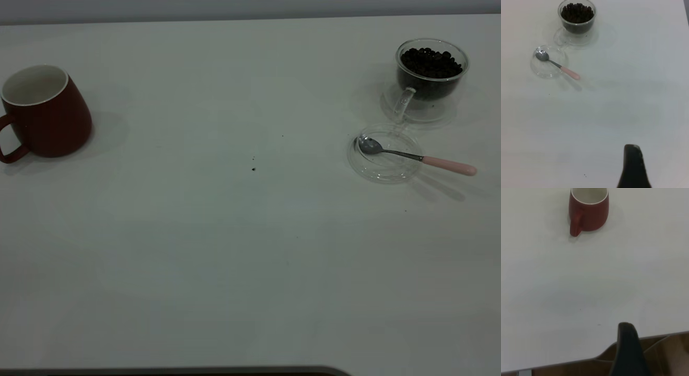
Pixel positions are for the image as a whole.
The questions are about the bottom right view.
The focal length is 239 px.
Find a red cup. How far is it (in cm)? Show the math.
Location: (589, 212)
Edges: (568, 212), (608, 212)
Size in pixels = 608 - 568 = 40 px
Physical size: about 8.9 cm
Distance from the camera = focal length * physical size / size in pixels = 239 * 8.9 / 40 = 53.2 cm
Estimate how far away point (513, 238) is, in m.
0.549
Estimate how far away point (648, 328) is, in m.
0.471
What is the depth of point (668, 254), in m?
0.542
